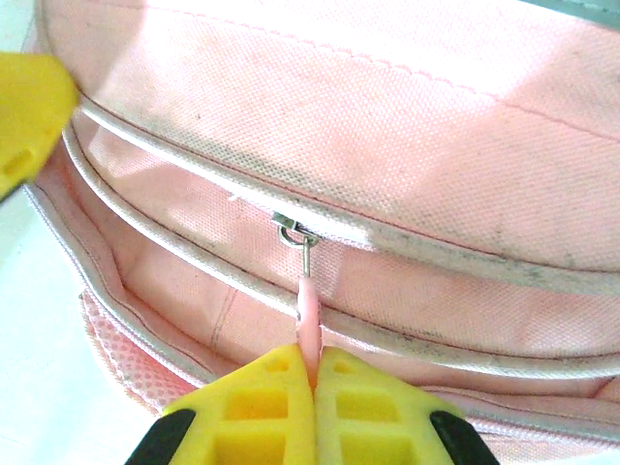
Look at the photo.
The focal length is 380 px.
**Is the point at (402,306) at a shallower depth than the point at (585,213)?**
no

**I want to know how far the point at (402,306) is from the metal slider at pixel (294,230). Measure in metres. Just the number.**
0.037

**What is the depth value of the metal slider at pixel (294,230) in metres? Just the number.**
0.103

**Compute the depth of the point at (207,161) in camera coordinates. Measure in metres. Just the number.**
0.101

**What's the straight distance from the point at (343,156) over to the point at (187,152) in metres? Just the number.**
0.043

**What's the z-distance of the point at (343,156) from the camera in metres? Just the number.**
0.092

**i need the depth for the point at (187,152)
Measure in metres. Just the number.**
0.104

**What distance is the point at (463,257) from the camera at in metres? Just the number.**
0.086

